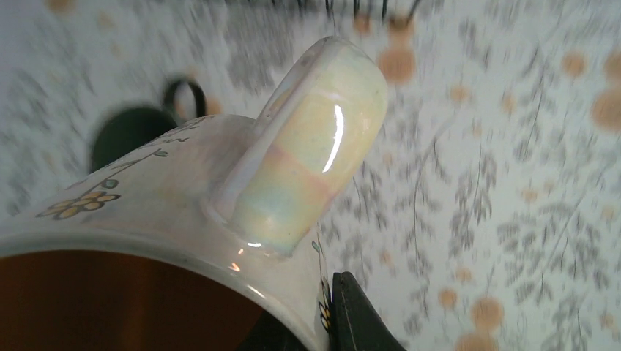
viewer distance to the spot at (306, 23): 13.1 inches
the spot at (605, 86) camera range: 11.4 inches
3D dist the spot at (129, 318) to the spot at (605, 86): 15.9 inches
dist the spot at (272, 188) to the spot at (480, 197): 11.4 inches
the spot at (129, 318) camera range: 4.4 inches
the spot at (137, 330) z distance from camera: 4.5 inches
